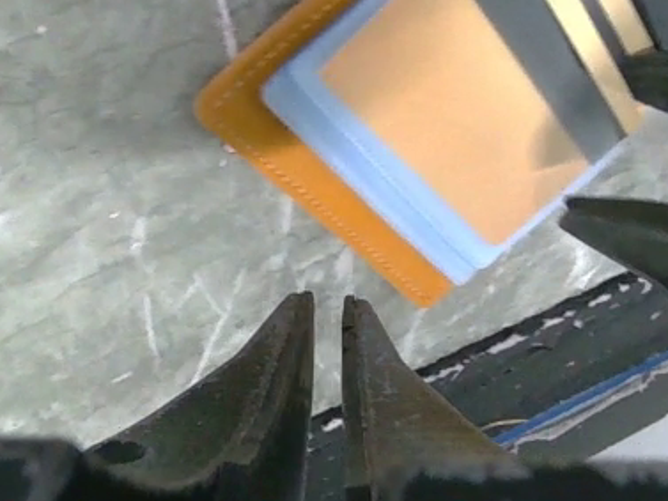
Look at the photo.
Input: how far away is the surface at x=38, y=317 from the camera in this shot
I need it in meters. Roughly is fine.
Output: Roughly 0.18 meters.
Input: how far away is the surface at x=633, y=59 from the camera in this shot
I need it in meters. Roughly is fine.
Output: Roughly 0.19 meters.
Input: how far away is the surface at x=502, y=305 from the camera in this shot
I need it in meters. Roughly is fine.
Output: Roughly 0.26 meters.
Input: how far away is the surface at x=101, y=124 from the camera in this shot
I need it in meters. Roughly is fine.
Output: Roughly 0.16 meters.
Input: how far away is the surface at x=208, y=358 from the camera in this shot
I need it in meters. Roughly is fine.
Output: Roughly 0.21 meters.
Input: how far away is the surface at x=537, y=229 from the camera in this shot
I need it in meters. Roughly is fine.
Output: Roughly 0.24 meters.
